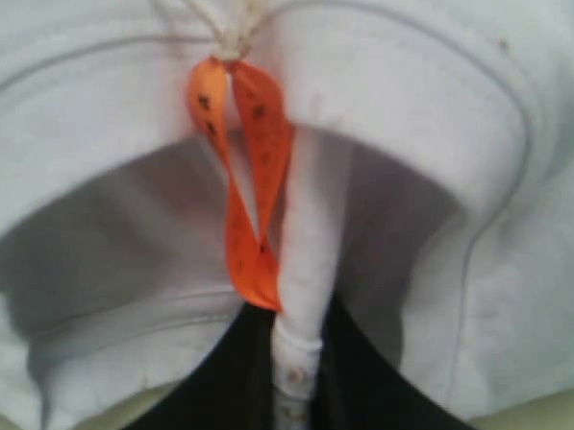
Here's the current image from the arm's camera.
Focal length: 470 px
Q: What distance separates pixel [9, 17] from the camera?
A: 0.098 meters
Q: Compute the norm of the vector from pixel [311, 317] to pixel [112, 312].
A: 0.059 meters
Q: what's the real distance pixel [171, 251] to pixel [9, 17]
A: 0.062 meters
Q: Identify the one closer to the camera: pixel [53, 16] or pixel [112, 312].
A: pixel [53, 16]
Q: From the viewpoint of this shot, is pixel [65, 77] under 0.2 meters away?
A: yes
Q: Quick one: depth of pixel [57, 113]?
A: 0.103 meters
